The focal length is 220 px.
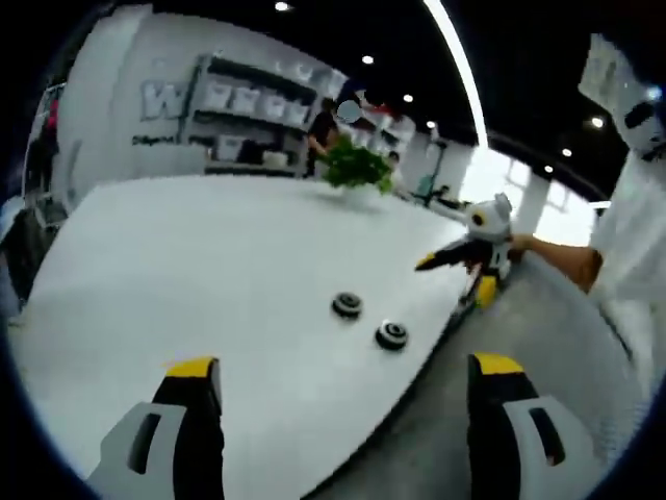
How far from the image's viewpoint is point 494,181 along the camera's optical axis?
370.9 cm

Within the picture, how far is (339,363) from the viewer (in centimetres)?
22.7

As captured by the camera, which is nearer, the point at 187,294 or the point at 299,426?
the point at 299,426

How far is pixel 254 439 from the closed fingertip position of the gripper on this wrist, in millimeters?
123

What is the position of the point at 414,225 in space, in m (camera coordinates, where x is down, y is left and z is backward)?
(-0.108, -0.262, -0.736)

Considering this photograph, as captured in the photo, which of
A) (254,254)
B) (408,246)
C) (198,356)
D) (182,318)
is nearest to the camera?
(198,356)

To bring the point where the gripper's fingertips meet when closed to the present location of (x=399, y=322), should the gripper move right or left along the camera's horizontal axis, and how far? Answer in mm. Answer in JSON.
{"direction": "right", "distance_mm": 85}

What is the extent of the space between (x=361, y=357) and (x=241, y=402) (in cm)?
14.4

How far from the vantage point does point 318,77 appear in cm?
167.1

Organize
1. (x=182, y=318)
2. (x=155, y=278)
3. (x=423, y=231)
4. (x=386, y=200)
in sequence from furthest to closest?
(x=386, y=200) → (x=423, y=231) → (x=155, y=278) → (x=182, y=318)

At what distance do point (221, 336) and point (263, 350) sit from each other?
51mm

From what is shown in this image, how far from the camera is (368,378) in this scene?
0.715 ft

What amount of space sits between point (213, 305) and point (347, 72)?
9.191 ft

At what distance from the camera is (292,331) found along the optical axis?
24.6 cm

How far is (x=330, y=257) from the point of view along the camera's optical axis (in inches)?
15.96

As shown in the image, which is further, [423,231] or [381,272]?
[423,231]

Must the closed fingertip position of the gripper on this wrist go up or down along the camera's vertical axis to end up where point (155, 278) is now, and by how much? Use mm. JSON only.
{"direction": "up", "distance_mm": 28}

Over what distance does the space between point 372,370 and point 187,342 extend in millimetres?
208

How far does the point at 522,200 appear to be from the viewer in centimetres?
334.2

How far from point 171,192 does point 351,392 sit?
61.4 centimetres

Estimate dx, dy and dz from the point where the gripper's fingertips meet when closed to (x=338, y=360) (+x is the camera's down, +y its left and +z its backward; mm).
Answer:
(58, 4, -114)

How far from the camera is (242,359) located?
7.65 inches

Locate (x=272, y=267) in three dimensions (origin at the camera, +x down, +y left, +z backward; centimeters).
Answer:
(1.7, 10.5, -33.5)

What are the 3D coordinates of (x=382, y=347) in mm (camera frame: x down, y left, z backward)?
(115, -54, -260)

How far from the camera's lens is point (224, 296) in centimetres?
25.5

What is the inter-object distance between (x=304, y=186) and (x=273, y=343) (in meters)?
0.62

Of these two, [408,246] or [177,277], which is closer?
[177,277]
